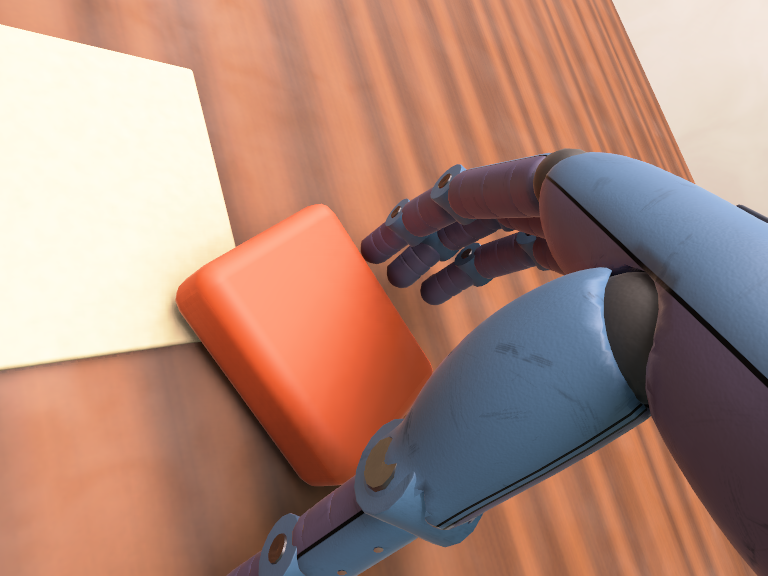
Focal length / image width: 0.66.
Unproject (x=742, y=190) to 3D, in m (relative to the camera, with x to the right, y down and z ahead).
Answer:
(1.604, -0.436, 2.300)

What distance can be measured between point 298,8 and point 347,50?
0.035 m

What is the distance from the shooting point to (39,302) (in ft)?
0.506

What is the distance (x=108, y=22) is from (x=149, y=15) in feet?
0.067

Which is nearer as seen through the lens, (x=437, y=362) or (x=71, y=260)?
(x=71, y=260)

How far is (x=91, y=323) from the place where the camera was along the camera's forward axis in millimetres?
161

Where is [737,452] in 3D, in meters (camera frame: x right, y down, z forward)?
(0.043, 0.020, 0.062)

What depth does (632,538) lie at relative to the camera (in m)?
0.324

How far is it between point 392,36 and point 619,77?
1.585 ft

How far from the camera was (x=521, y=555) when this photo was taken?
25.4cm

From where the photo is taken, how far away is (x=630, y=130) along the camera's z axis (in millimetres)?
641

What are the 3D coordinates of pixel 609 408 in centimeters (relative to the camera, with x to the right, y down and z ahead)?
(3.6, 1.9, 8.2)

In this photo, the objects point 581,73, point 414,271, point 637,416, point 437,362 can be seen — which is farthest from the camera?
point 581,73

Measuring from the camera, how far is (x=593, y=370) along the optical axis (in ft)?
0.265

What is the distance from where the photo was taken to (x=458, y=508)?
98 millimetres

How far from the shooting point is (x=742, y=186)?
2.299m

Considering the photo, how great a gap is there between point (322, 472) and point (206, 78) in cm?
17.6

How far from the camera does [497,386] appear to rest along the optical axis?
88 millimetres

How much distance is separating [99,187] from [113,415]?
3.07 inches

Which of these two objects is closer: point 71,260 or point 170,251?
point 71,260

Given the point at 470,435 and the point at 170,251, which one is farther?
the point at 170,251

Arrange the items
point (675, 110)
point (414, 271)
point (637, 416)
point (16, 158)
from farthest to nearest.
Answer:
point (675, 110) → point (414, 271) → point (16, 158) → point (637, 416)

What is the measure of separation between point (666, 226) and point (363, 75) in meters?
0.259
